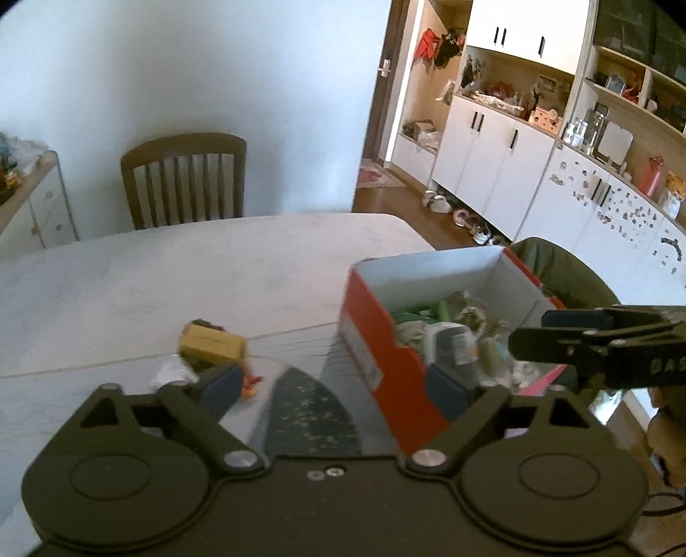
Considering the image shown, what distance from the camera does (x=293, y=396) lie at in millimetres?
336

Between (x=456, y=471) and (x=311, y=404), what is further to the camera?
(x=311, y=404)

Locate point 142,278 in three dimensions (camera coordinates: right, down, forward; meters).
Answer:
(-0.291, -0.022, 0.394)

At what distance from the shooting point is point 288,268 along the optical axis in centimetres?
50.1

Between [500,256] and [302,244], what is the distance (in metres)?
0.333

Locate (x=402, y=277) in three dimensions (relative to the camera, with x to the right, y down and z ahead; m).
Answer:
(0.070, -0.019, 0.381)

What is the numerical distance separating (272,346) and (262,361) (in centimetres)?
2.7

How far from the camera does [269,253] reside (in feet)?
1.716

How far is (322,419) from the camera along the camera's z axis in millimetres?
318

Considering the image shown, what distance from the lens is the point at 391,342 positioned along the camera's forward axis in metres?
0.296

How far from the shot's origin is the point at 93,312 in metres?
0.320

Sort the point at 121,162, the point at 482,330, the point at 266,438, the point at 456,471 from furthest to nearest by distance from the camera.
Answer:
the point at 121,162 > the point at 482,330 > the point at 266,438 > the point at 456,471

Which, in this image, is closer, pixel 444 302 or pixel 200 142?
pixel 444 302

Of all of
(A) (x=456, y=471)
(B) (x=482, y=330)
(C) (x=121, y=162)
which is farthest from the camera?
(C) (x=121, y=162)

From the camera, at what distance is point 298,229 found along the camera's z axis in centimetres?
59.3

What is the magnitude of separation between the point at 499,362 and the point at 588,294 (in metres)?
0.436

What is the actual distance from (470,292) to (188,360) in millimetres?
396

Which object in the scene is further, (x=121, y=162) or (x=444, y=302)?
(x=121, y=162)

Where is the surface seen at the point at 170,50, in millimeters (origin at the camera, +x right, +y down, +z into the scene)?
(-549, -769, 671)

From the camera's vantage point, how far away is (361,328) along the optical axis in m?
0.349

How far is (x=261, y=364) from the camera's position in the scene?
357 mm

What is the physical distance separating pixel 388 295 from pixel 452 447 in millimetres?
332

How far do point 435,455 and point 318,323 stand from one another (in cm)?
36.1
